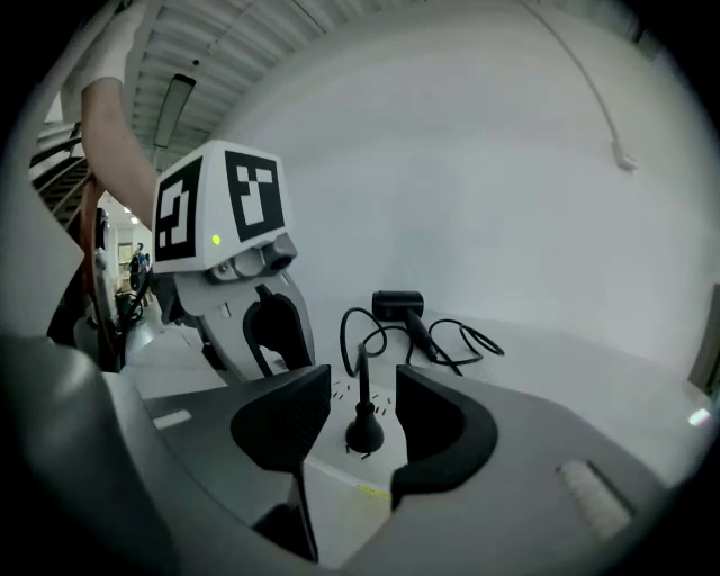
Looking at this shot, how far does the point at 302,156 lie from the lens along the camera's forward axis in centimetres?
59.5

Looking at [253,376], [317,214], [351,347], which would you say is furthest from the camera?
[317,214]

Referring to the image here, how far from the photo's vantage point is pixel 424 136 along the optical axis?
38.9cm

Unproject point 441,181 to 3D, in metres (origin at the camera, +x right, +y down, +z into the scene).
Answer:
(0.219, -0.289, 0.401)

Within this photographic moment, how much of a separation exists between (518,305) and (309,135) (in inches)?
38.28

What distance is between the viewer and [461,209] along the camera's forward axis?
39.5 centimetres

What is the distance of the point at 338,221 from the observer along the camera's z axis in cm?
56.9

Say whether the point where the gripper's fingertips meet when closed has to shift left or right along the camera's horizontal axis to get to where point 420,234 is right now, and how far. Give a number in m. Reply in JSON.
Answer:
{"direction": "right", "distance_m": 0.171}

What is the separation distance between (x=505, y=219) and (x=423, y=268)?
263 mm

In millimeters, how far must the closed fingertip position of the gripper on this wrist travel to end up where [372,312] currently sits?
305

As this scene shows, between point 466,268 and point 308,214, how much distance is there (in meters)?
0.585

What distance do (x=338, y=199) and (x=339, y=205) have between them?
22mm

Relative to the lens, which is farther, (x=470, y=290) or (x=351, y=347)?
(x=470, y=290)

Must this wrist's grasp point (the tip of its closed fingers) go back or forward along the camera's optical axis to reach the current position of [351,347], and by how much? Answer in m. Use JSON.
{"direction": "forward", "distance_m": 0.188}

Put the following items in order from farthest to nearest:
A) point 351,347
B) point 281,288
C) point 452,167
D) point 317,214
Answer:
point 317,214
point 452,167
point 351,347
point 281,288

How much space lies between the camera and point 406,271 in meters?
0.494

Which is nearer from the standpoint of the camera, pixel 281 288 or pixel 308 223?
pixel 281 288

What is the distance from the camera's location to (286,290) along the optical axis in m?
0.158

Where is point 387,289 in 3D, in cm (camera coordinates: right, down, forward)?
(7.8, 1.3, 53.0)

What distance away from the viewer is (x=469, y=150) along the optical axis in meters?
0.345

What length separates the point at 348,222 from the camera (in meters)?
0.552

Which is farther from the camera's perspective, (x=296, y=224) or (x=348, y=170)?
(x=296, y=224)

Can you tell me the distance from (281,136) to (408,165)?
697mm

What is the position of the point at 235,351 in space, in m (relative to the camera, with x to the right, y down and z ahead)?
(-0.083, 0.043, 0.090)

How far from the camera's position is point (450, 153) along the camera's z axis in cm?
37.2

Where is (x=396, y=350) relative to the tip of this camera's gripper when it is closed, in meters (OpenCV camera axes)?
(0.066, 0.061, 0.175)

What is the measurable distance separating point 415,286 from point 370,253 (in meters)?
0.175
